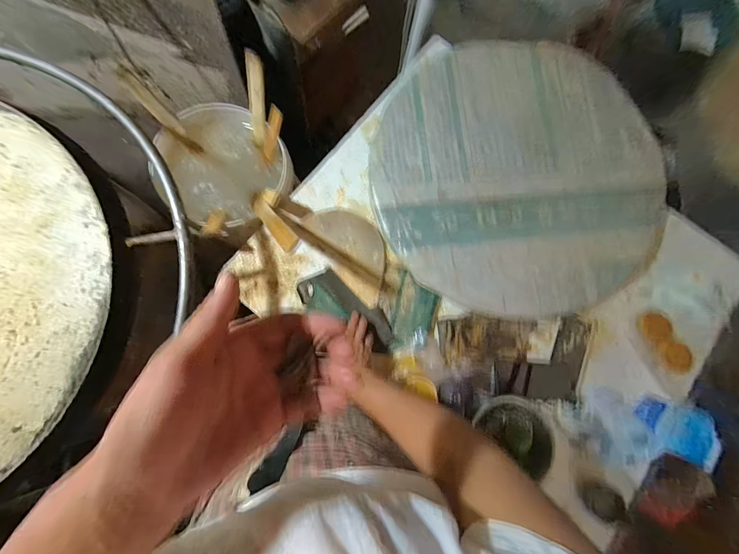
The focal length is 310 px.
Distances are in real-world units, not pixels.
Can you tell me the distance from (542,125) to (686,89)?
44.02 inches

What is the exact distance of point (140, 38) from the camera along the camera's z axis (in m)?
0.670

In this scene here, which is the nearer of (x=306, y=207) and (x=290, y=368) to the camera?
(x=290, y=368)

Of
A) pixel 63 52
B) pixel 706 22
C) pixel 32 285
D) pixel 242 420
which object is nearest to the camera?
pixel 242 420

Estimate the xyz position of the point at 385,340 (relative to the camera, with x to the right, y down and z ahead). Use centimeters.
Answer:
(3.3, 13.2, 64.4)

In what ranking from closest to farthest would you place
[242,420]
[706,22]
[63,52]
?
[242,420], [63,52], [706,22]

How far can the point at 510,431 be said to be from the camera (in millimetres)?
608

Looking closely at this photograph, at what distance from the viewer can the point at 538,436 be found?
0.600 m

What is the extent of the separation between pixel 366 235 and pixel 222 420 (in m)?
0.535

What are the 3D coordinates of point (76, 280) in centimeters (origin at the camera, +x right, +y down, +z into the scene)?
(-42.0, 0.5, 44.6)

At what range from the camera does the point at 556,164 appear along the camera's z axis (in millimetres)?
715

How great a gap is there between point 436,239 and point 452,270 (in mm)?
72

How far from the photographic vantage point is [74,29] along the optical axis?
0.630 meters

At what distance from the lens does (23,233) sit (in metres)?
0.446

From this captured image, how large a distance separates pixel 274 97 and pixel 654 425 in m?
1.327

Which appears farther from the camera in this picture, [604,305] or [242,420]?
[604,305]

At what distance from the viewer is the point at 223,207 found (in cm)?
71.1

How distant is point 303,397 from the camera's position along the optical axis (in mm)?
208

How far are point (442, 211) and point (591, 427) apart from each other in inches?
20.78

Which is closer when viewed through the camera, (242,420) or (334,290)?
(242,420)

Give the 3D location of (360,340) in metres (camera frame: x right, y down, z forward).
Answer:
(-0.017, 0.120, 0.587)

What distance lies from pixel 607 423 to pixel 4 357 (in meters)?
0.992

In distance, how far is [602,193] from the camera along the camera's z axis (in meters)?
0.695
